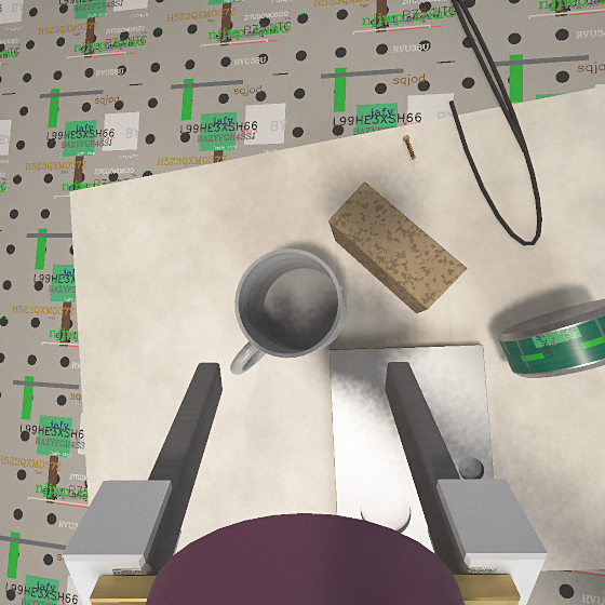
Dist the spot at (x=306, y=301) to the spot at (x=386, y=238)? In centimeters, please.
10.5
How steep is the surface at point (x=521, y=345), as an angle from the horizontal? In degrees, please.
62
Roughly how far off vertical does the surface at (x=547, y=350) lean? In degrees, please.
50
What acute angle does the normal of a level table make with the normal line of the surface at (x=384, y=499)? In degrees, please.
0
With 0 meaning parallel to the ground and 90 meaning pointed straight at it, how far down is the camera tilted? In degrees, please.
80
